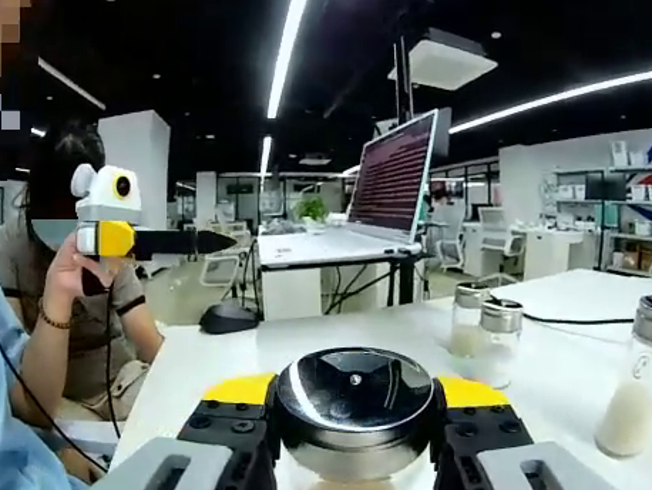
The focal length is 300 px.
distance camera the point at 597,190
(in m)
About 2.484 m.
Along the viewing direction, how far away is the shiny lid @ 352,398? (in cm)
Estimated at 8.7 cm.
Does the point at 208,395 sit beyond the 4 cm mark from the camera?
Yes
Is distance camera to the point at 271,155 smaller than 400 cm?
No
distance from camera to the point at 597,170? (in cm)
Approximately 324.4 cm.
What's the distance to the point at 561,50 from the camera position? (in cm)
I'd estimate 194.0 cm.
